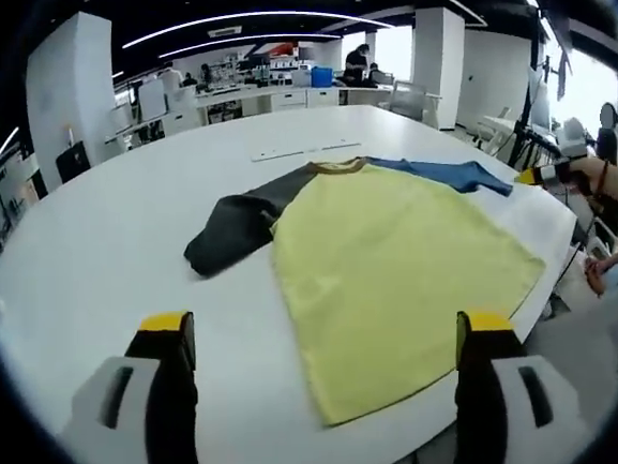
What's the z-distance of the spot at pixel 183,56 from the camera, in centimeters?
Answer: Around 421.0 centimeters.
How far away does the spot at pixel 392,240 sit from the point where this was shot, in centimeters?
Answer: Around 28.0 centimeters.
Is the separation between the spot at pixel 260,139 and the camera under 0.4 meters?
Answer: No.
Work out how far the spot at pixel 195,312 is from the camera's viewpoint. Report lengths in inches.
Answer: Around 8.4 inches.
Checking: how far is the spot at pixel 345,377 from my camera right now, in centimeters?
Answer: Around 15.9 centimeters.
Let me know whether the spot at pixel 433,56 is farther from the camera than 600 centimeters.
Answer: No.
